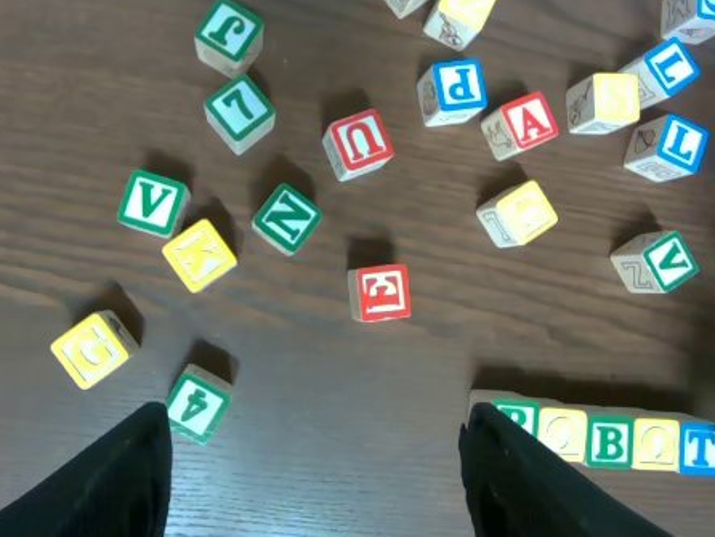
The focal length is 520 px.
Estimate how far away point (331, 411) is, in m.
0.32
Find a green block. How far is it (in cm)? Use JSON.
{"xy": [286, 222], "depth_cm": 29.1}
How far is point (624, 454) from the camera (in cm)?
30.6
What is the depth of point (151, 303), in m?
0.31
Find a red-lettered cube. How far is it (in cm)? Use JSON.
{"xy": [358, 143], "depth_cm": 30.0}
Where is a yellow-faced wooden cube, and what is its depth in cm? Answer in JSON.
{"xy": [96, 345], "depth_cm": 27.4}
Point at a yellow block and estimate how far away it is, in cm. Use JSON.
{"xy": [201, 257], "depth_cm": 28.4}
